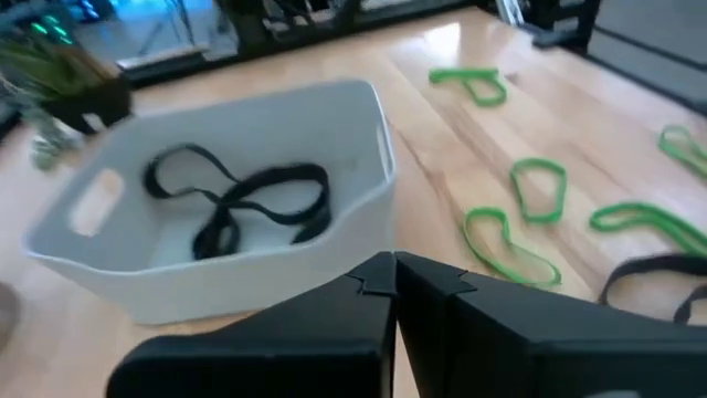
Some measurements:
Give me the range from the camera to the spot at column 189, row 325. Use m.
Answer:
0.225 m
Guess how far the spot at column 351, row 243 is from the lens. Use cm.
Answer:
19.5 cm
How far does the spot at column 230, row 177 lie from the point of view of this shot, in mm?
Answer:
293 mm
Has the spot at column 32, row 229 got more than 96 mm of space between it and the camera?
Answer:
Yes
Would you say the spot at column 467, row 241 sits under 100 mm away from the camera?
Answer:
No
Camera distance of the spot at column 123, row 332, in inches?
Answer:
9.0 in
